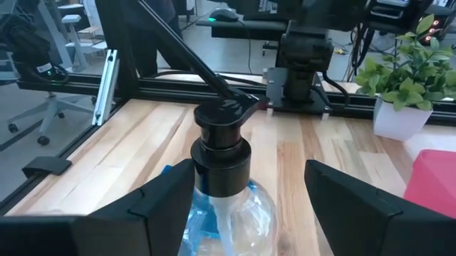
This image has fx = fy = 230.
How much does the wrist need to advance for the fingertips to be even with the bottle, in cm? Roughly 1.1 cm
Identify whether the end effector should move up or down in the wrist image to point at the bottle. Down
